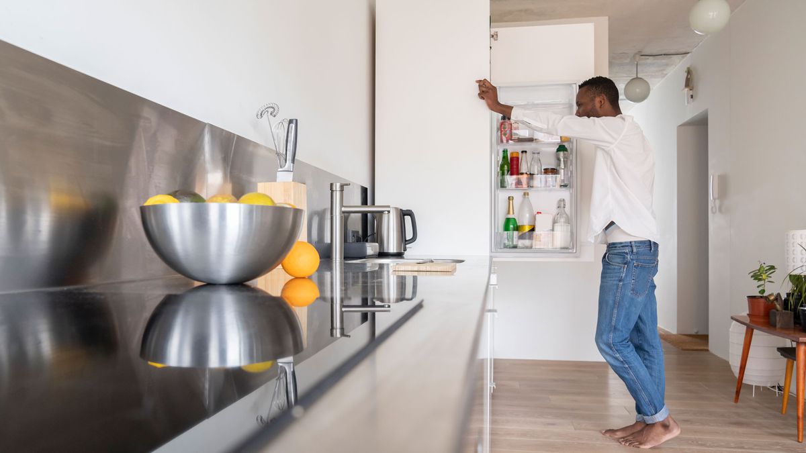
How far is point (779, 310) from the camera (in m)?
2.600
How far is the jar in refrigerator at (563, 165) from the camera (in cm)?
325.0
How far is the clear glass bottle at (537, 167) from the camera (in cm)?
331.1
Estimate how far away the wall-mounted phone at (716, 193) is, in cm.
417.2
